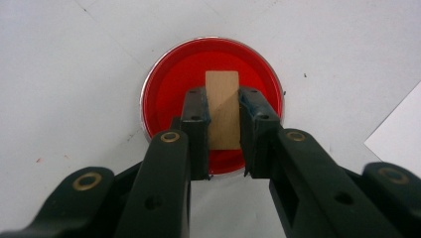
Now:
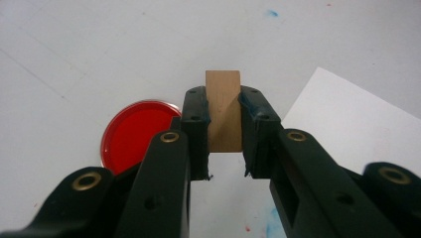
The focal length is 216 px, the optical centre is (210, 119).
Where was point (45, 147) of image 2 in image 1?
[55, 80]
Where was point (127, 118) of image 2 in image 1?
[185, 59]
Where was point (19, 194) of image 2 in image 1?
[15, 141]
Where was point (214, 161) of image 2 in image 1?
hidden
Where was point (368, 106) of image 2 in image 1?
out of view
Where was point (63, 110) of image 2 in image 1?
[84, 30]
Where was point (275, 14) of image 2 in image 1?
out of view
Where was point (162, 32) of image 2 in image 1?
out of view
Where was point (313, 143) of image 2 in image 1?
on the gripper
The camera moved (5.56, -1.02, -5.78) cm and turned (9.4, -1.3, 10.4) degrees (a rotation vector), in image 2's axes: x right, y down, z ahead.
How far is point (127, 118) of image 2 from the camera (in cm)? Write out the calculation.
In image 1: (185, 59)
Lens distortion: small
With the camera's turn undone = (185, 59) rotated by (-9.4, 1.3, -10.4) degrees = (184, 101)
Shift in x = 184 - 127 = 57 px
Pixels from centre = 184 - 210 = -26 px
Depth = (focal length * move right - pixels from centre * move ahead) / shift = (216 * 5.56 - (-26) * (-5.78)) / 57 = (1200.96 - 150.28) / 57 = 1050.68 / 57 = 18.4 cm
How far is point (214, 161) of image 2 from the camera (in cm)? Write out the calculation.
In image 1: hidden, so can't triangulate
Depth by eye ~ 18.2 cm
